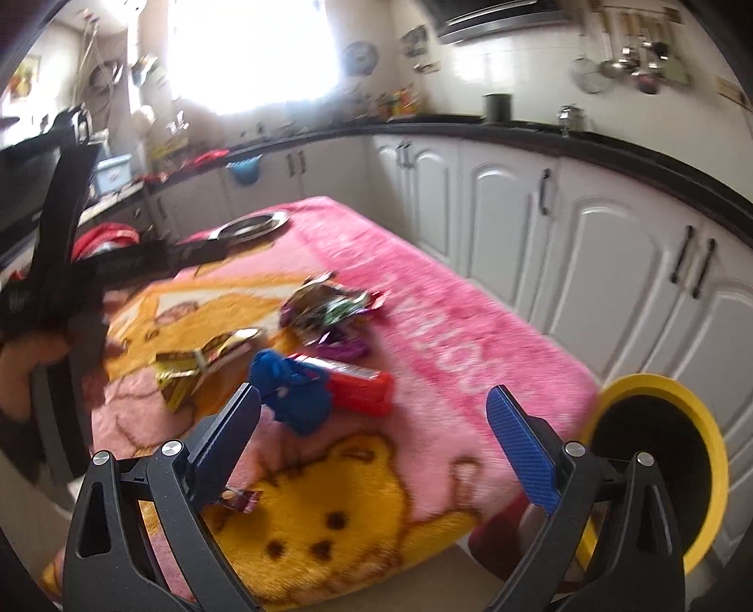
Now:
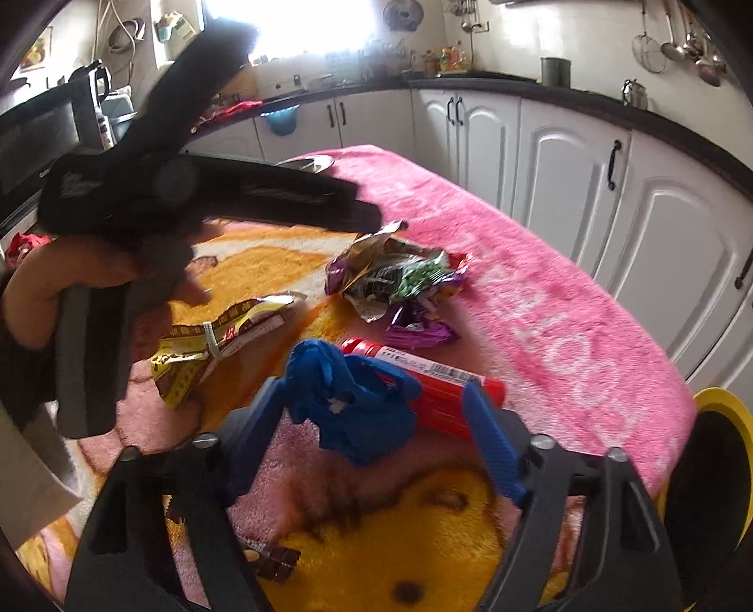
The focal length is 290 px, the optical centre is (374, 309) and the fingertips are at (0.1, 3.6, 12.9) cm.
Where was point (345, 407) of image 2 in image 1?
[288, 391]
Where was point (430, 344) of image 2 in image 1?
[349, 356]
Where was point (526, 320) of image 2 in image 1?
[427, 336]
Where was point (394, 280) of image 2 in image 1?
[323, 314]
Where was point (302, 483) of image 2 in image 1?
[265, 450]
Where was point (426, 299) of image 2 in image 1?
[345, 326]
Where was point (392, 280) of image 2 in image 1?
[322, 314]
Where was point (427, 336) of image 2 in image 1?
[345, 350]
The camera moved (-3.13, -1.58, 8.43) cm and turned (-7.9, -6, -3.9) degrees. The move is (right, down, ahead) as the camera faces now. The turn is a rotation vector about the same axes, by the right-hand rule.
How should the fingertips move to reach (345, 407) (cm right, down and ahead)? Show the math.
In image 1: (288, 391)
Lens distortion: small
With the camera's turn undone = (288, 391) rotated by (7.9, 6, 3.9) degrees = (318, 343)
Parallax in y = 343 - 407 = -64 px
Pixels from centre = 343 - 309 = 34 px
Depth = (focal length × move down - pixels from centre × move ahead) / parallax = (290 × (-1.58) - 34 × 8.43) / (-64) = (-458.2 - 286.62) / (-64) = -744.82 / (-64) = 11.6 cm
Right of the camera ≈ -1.2 cm
Down from the camera ≈ 4.1 cm
From the fingertips = (right, down, depth) - fingertips = (-1.2, 4.1, 11.6) - (0.1, 3.6, 12.9) = (-1.3, 0.5, -1.3) cm
Would closing now pinch that exact spot? yes
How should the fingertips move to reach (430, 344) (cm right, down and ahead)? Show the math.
In image 1: (349, 356)
Lens distortion: small
With the camera's turn undone = (349, 356) rotated by (7.9, 6, 3.9) degrees = (378, 315)
Parallax in x = 378 - 430 = -52 px
Pixels from centre = 378 - 374 = 4 px
Depth = (focal length × move right - pixels from centre × move ahead) / parallax = (290 × (-3.13) - 4 × 8.43) / (-52) = (-907.7 - 33.72) / (-52) = -941.42 / (-52) = 18.1 cm
Right of the camera ≈ 3.6 cm
Down from the camera ≈ 2.3 cm
From the fingertips = (right, down, depth) - fingertips = (3.6, 2.3, 18.1) - (0.1, 3.6, 12.9) = (3.5, -1.3, 5.2) cm
Would closing now pinch that exact spot? no
